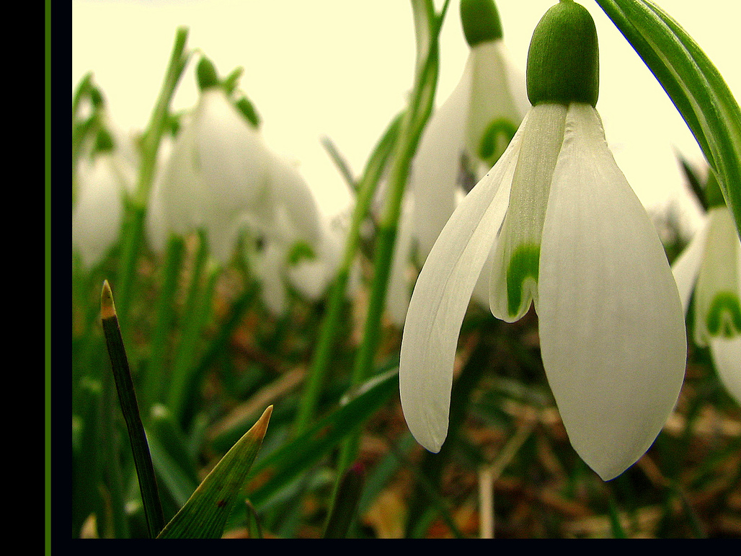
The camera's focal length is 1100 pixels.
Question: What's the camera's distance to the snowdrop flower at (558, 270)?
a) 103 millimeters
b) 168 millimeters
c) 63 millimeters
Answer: c)

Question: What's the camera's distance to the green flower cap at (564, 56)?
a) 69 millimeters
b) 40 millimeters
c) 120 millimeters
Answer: a)

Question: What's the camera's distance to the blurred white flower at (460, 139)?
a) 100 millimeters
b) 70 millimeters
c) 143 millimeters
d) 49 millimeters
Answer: a)

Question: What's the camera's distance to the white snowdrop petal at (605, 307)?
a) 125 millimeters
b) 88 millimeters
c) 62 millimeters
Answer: c)

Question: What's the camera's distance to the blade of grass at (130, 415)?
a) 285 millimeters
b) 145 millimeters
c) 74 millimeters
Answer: c)

